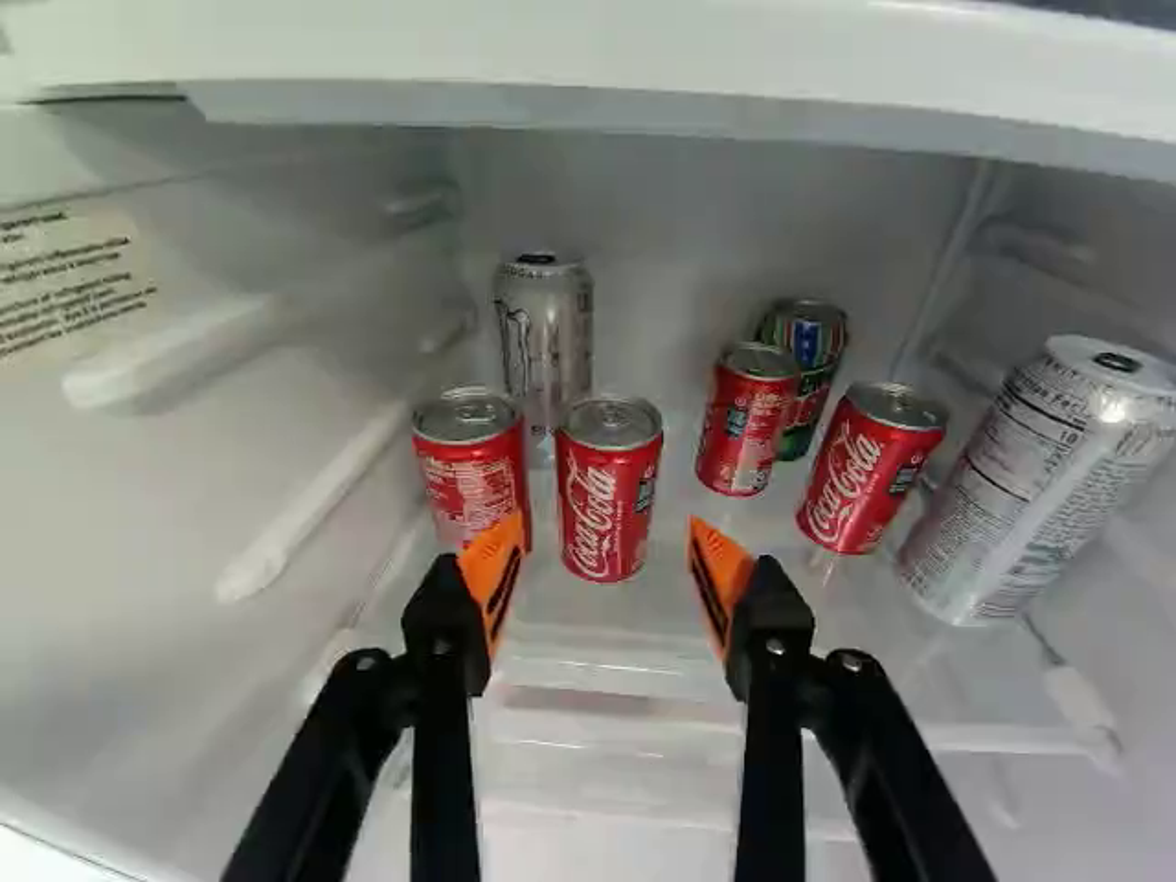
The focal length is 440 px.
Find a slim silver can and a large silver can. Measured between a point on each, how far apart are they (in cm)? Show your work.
Slim silver can: at (544, 344), depth ≈ 28.0 cm
Large silver can: at (1040, 486), depth ≈ 19.1 cm
Gap in the image plane ≈ 24.6 cm
Depth gap = 28.0 - 19.1 = 8.9 cm
Total distance = sqrt(gap in the image plane^2 + depth gap^2) = sqrt(24.6^2 + 8.9^2) = 26.2 cm
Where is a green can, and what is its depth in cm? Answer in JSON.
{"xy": [807, 348], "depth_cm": 30.7}
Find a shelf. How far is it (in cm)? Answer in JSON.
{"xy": [607, 658], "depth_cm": 23.3}
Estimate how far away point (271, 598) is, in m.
0.18
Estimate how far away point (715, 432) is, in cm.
31.4
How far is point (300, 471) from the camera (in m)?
0.20
